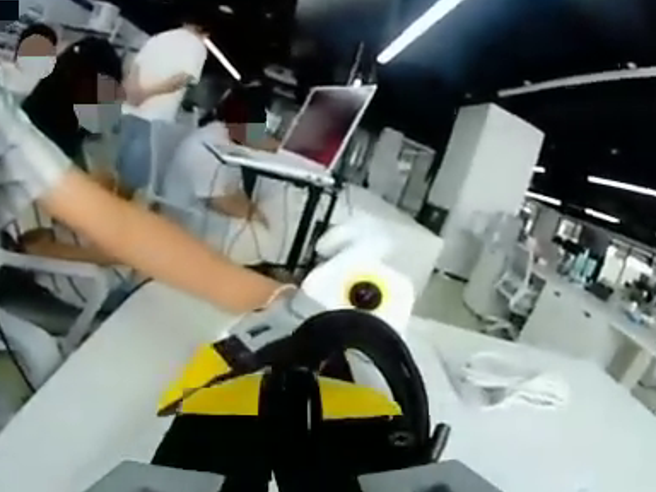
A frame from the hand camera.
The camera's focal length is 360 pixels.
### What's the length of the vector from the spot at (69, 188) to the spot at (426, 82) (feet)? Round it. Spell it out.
Nineteen feet

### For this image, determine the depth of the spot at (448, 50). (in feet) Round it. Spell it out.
Twelve feet

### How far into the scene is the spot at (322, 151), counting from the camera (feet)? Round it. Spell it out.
Three feet

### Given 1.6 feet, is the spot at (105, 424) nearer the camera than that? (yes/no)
Yes

